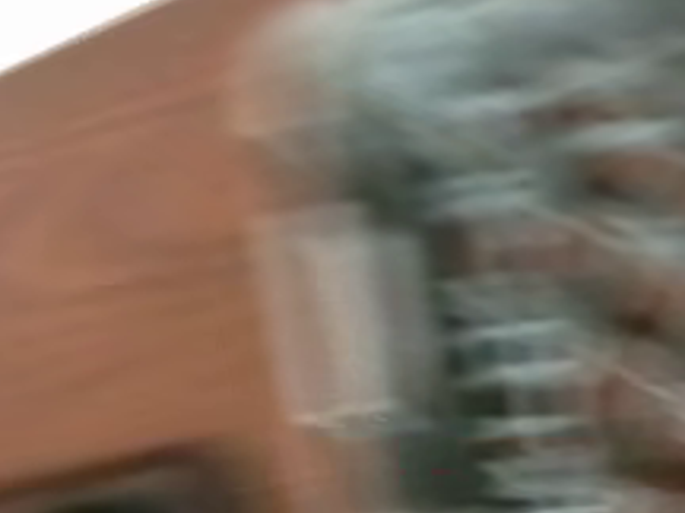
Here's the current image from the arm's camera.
**Question:** How much distance separates the camera from the spot at (353,286)?
(a) 62.7 centimetres
(b) 18.2 centimetres
(c) 33.8 centimetres
(d) 116.6 centimetres
**Answer:** c

**Question:** Please identify which of the spot at (391,289) and the spot at (87,283) is nearest the camera.
(a) the spot at (87,283)
(b) the spot at (391,289)
**Answer:** b

**Question:** I'd like the distance from the camera to the spot at (52,283).
(a) 50.4 centimetres
(b) 90.1 centimetres
(c) 287.2 centimetres
(d) 160.9 centimetres
**Answer:** a

**Question:** The spot at (229,359) and the spot at (585,251): which one is nearer to the camera?
(a) the spot at (585,251)
(b) the spot at (229,359)
**Answer:** a

**Question:** What's the distance to the spot at (153,277) from the camera position?
(a) 25.8 centimetres
(b) 7.6 centimetres
(c) 47.5 centimetres
(d) 14.0 centimetres
**Answer:** c

